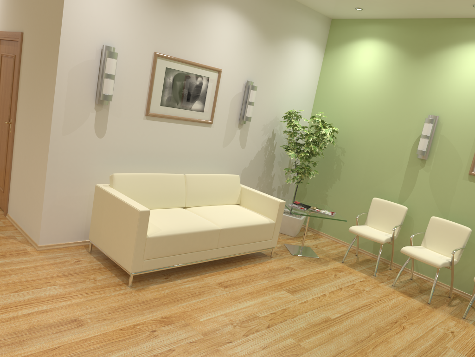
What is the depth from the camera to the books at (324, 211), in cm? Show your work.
Opposite edges: (310, 208), (335, 214)
Physical size parallel to the image plane ≈ 34.5 cm
Apparent size = √((335 − 310)² + (214 − 208)²) = 26 px
Focal length ≈ 410 px
Depth = focal length × physical size / apparent size = 410 × 34.5 / 26 = 544.0 cm
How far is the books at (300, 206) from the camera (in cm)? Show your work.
Opposite edges: (291, 203), (310, 207)
Physical size parallel to the image plane ≈ 25.6 cm
Apparent size = √((310 − 291)² + (207 − 203)²) = 19 px
Depth = focal length × physical size / apparent size = 410 × 25.6 / 19 = 552.4 cm
